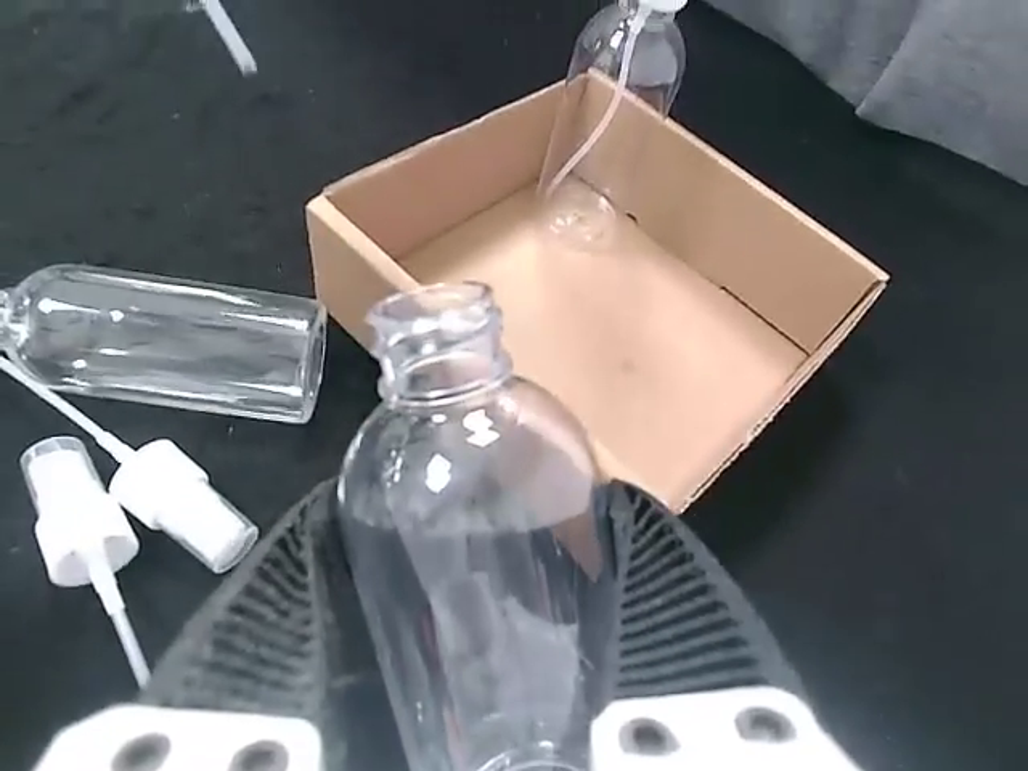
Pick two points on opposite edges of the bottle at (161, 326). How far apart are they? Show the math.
Physical size ≈ 4.2 cm
Opposite edges: (151, 404), (168, 278)
Size in the image = √((168 − 151)² + (404 − 278)²) = 127 px
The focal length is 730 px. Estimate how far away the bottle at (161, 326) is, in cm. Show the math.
Distance from the camera = focal length × physical size ÷ size in the image = 730 × 4.2 ÷ 127 = 24.1 cm
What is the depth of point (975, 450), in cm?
30.1
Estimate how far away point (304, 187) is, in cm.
33.0
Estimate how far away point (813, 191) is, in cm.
38.1
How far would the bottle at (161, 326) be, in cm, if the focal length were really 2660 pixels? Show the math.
Distance from the camera = focal length × physical size ÷ size in the image = 2660 × 4.2 ÷ 127 = 88.0 cm
